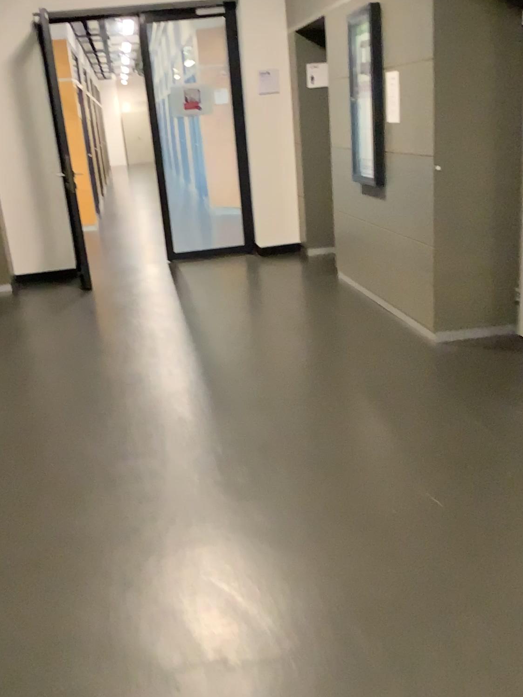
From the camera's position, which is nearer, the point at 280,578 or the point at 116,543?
the point at 280,578

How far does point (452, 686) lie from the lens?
1885 mm

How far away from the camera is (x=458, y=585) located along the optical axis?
7.47 feet

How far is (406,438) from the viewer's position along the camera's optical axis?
10.9 ft

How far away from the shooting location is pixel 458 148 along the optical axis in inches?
164

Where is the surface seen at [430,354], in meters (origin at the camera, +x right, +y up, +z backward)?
(1.00, -0.04, -4.42)

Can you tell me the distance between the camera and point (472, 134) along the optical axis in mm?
4135

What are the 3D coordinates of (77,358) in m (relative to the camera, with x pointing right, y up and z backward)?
(-1.21, -0.06, -4.85)

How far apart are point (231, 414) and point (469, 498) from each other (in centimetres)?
136

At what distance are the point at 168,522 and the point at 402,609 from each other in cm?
98

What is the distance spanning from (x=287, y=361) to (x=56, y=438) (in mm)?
1463

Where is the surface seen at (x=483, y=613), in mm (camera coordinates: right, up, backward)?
(637, -761, -2143)

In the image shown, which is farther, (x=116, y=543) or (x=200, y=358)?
(x=200, y=358)

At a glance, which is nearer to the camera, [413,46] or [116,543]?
[116,543]

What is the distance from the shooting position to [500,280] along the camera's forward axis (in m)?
4.46

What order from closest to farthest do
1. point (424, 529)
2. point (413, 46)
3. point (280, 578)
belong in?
point (280, 578)
point (424, 529)
point (413, 46)

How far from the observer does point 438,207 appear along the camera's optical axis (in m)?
4.27

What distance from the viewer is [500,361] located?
168 inches

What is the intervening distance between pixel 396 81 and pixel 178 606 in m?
3.53

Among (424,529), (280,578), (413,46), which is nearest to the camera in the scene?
(280,578)

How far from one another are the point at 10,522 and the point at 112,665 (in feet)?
3.36

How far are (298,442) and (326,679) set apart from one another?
59.4 inches

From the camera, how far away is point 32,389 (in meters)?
4.37
